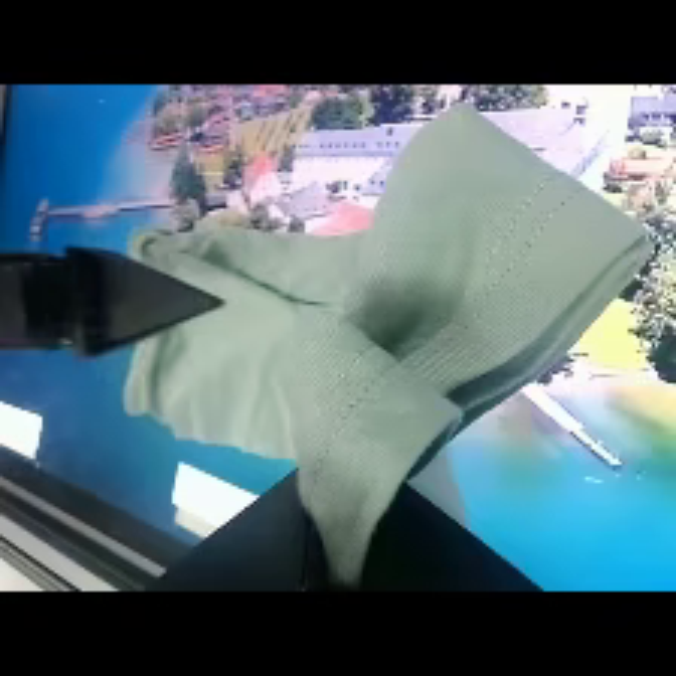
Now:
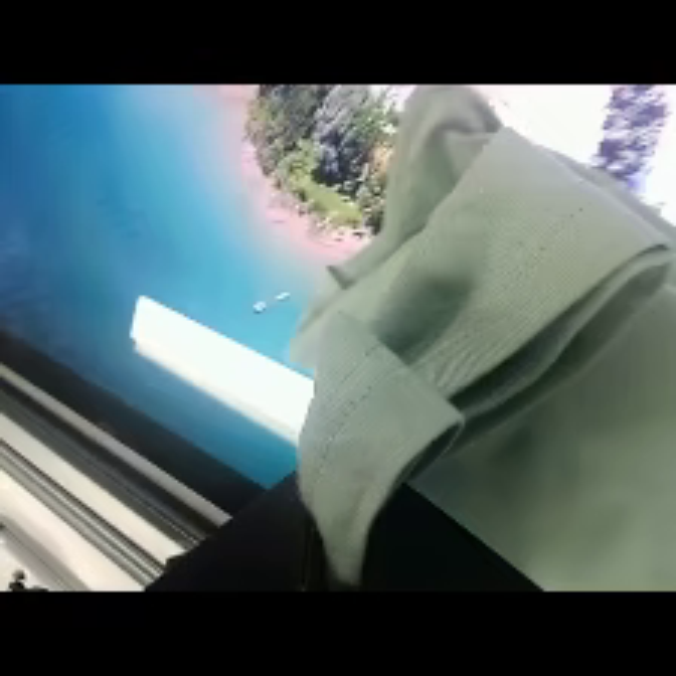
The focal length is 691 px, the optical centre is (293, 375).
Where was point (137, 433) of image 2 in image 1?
[124, 530]
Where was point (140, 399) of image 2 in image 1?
[126, 502]
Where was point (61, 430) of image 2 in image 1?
[66, 537]
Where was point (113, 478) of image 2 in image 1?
[105, 571]
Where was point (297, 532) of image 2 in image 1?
on the gripper
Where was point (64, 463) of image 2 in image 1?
[68, 563]
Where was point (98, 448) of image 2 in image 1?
[94, 548]
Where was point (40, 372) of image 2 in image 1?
[51, 491]
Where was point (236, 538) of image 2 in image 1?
on the gripper
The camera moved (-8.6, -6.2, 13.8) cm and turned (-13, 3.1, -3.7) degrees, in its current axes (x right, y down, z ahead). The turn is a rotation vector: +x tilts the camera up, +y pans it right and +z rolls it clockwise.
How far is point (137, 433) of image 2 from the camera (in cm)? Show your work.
Match in image 1: (124, 530)
Lens distortion: small
Corrected for the turn = (124, 530) rotated by (13, -3.1, 3.7) degrees = (83, 360)
Disparity in y = 360 − 433 = -73 px
Pixels from centre = 360 − 375 = -15 px
Depth = (focal length × move down − pixels from centre × move ahead) ÷ disparity = (691 × (-6.2) − (-15) × 13.8) ÷ (-73) = (-4284.2 − (-207)) ÷ (-73) = -4077.2 ÷ (-73) = 55.9 cm
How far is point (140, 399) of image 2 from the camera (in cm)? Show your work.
Match in image 1: (126, 502)
Lens distortion: small
Corrected for the turn = (126, 502) rotated by (13, -3.1, 3.7) degrees = (86, 332)
Disparity in y = 332 − 399 = -67 px
Pixels from centre = 332 − 375 = -43 px
Depth = (focal length × move down − pixels from centre × move ahead) ÷ disparity = (691 × (-6.2) − (-43) × 13.8) ÷ (-67) = (-4284.2 − (-593.4)) ÷ (-67) = -3690.8 ÷ (-67) = 55.1 cm
